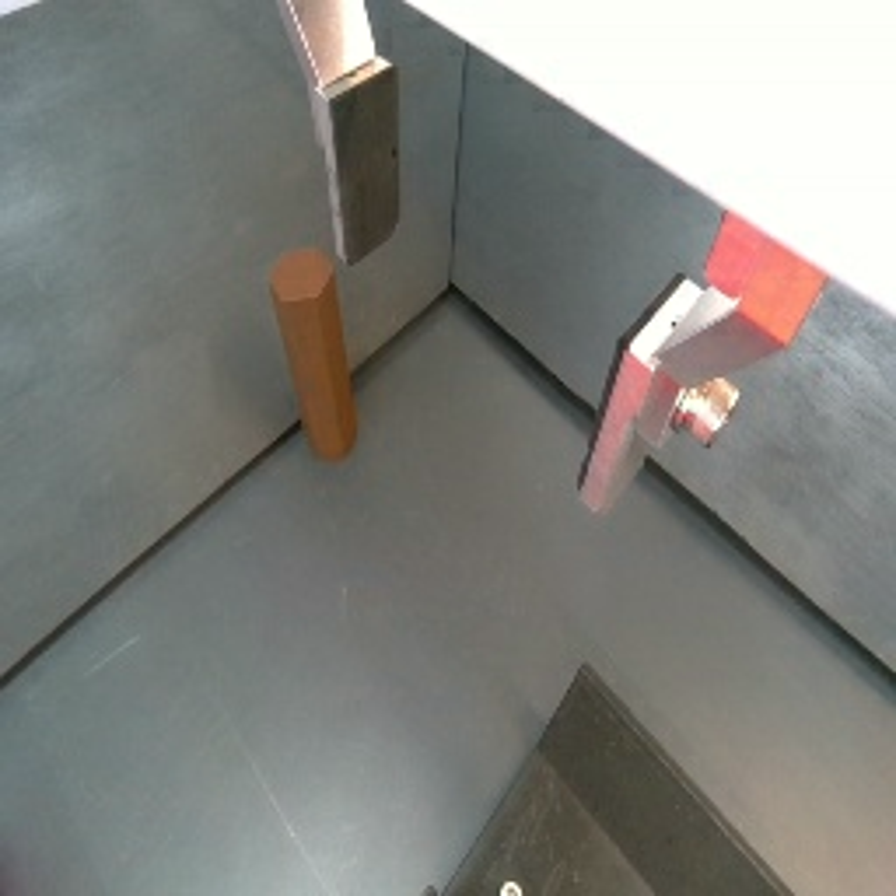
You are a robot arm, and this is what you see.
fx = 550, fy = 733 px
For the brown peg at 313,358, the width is 3.0 cm.
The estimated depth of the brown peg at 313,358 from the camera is 29.1 cm.
